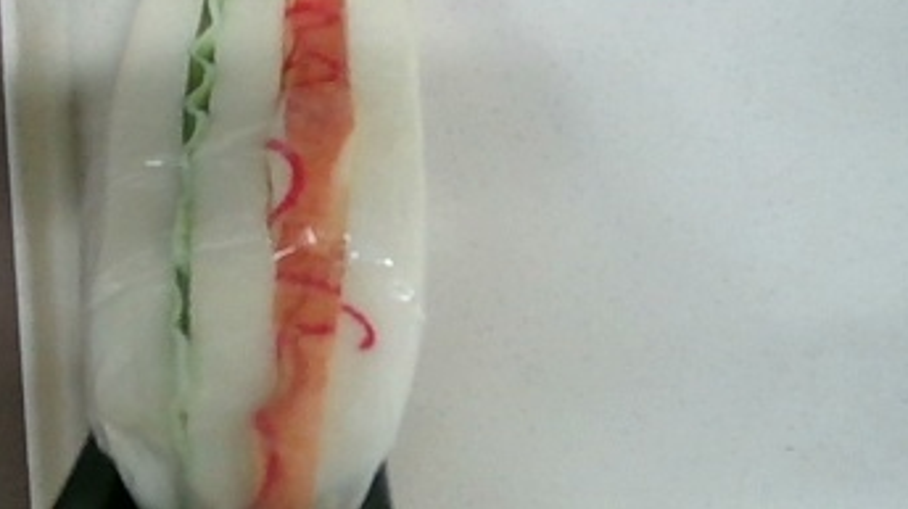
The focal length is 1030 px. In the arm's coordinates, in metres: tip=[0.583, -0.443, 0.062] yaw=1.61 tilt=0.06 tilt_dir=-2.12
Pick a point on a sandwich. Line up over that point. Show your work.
Sandwich: pixel (257, 267)
Where the gripper would land: (240, 475)
Error right in the picture: about 0.005 m
Error up in the picture: about 0.040 m
Picture right, in the arm's axes = (cos(yaw), sin(yaw)) = (cos(1.61), sin(1.61)) = (-0.039, 0.999)
Picture up, in the arm's axes = (-sin(yaw), cos(yaw)) = (-0.999, -0.039)
Move = error right * picture right + error up * picture up = 0.005 * (-0.039, 0.999) + 0.040 * (-0.999, -0.039) = (-0.040, 0.003) m
New position = tip + move = (0.583, -0.443) + (-0.040, 0.003) = (0.543, -0.440) m
Distance to move = sqrt((-0.040)^2 + 0.003^2) = 0.040 m
Lined up before moving (within 0.02 m)? 0.040 >= 0.02, so no
